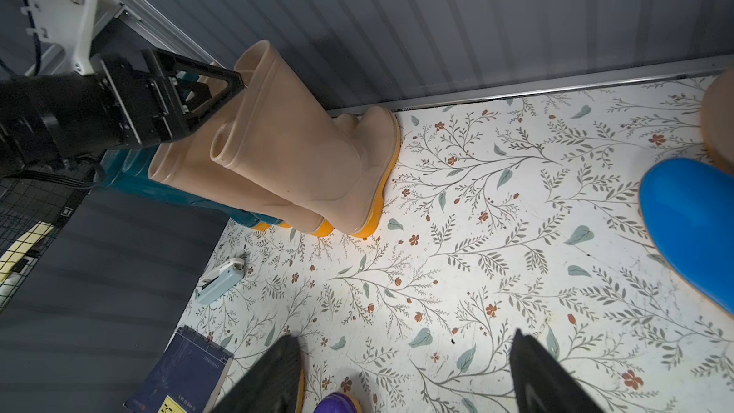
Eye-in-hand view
[request] Relative to the beige boot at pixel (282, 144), is a rightward gripper move in the camera view a move away from or toward it?
[reply] away from
[request] On which side of the beige boot, left or right as the camera sees it, should a brace go so it doesn't tip when the gripper pushes it sideways?
[reply] left
